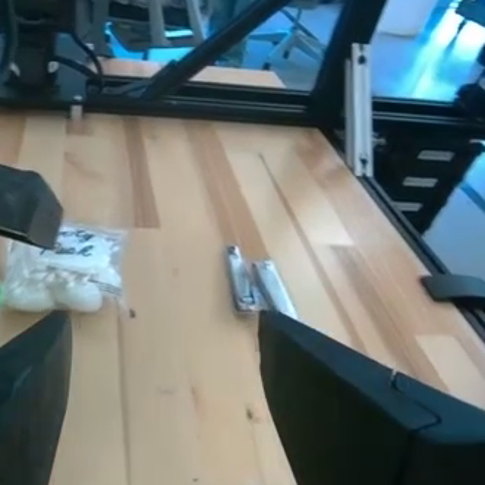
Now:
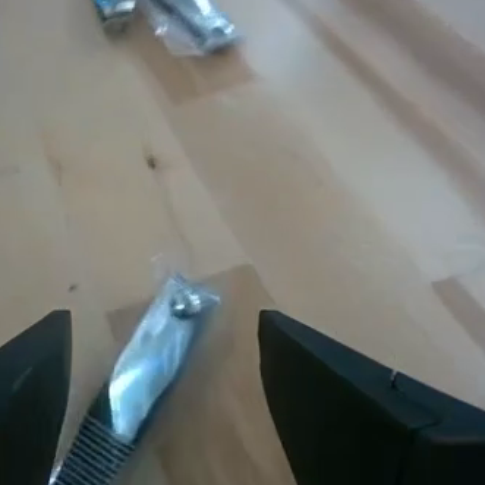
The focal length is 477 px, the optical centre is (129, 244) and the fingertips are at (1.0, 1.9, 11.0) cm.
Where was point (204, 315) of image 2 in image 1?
out of view
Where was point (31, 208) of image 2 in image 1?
[178, 421]
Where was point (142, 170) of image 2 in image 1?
[244, 418]
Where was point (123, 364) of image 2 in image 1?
out of view
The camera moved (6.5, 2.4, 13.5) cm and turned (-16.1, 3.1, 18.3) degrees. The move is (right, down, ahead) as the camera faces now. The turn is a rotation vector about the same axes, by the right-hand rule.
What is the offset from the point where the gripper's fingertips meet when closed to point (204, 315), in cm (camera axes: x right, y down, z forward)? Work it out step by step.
Match in image 1: out of view, so can't triangulate
Depth by eye ≈ 12.5 cm
Right of the camera = (x − centre x) × depth / focal length = (204 − 129) × 12.5 / 477 = 2.0 cm
Down from the camera = (y − centre y) × depth / focal length = (315 − 244) × 12.5 / 477 = 1.9 cm
Offset = (right, down, depth) − fingertips = (2.0, 1.9, 12.5) − (1.0, 1.9, 11.0) = (1.0, 0.0, 1.5) cm
Between the fingers? maybe
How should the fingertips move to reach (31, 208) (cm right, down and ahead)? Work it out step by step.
Match in image 1: (178, 421)
Lens distortion: small
Without the rotation = (178, 421) rotated by (16.1, -3.1, -18.3) degrees = (180, 263)
Parallax in x = 180 − 31 = 149 px
Pixels from centre = 180 − 129 = 51 px
Depth = (focal length × move right − pixels from centre × move ahead) / parallax = (477 × 6.5 − 51 × 13.5) / 149 = (3100.5 − 688.5) / 149 = 2412 / 149 = 16.2 cm
Right of the camera = (x − centre x) × depth / focal length = (31 − 129) × 16.2 / 477 = -3.3 cm
Down from the camera = (y − centre y) × depth / focal length = (208 − 244) × 16.2 / 477 = -1.2 cm
Offset = (right, down, depth) − fingertips = (-3.3, -1.2, 16.2) − (1.0, 1.9, 11.0) = (-4.3, -3.1, 5.2) cm
Between the fingers? no
